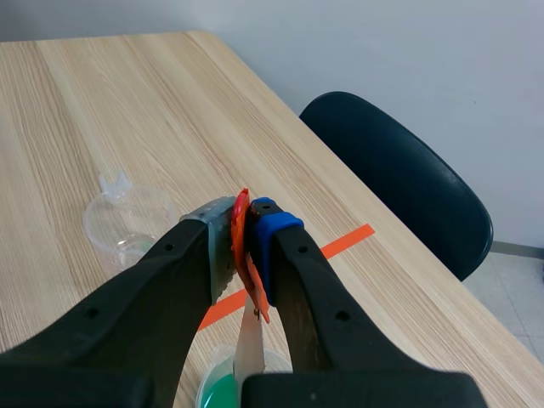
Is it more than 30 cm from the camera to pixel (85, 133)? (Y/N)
Y.
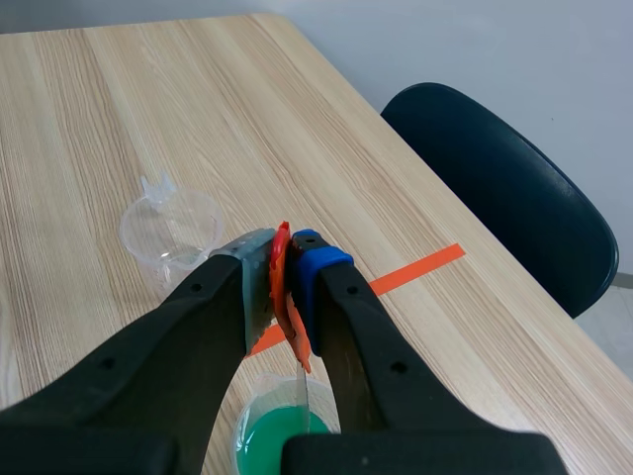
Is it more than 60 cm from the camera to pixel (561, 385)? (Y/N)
N.
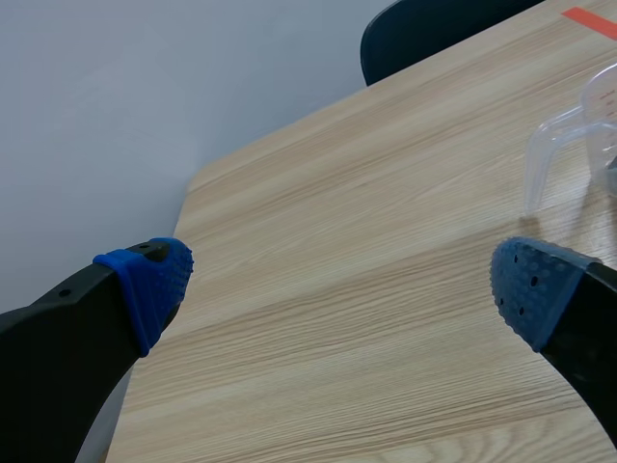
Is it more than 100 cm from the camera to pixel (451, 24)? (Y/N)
N.
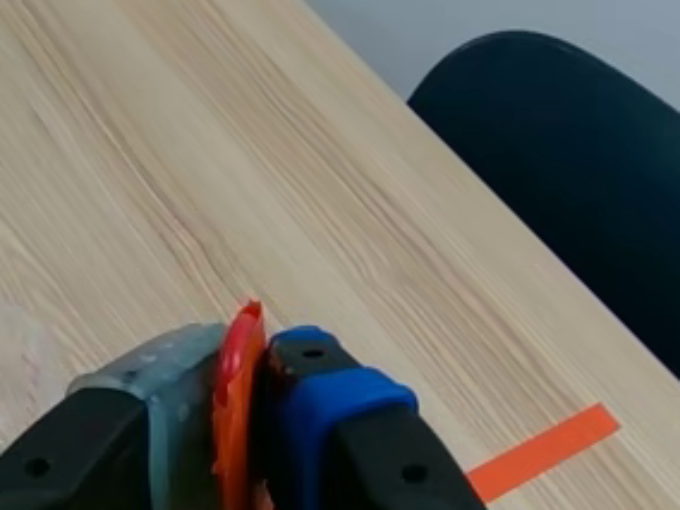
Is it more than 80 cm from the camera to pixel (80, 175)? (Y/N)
N.
